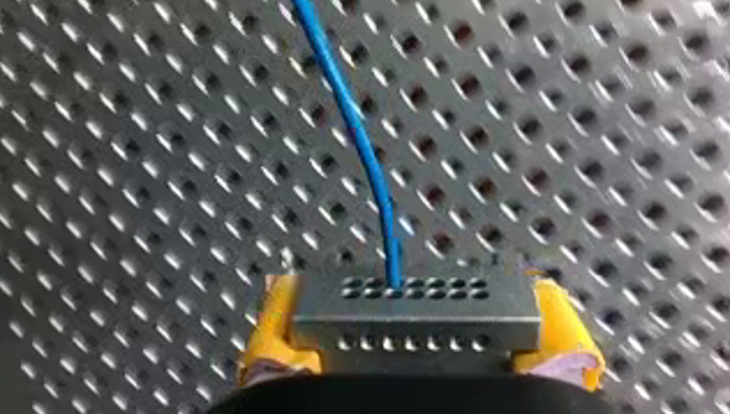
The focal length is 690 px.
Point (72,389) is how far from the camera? about 0.319 metres
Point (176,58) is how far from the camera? about 0.281 metres
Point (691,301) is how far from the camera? about 0.259 metres
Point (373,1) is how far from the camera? about 0.260 metres
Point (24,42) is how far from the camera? about 0.291 metres
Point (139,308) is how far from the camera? about 0.306 metres
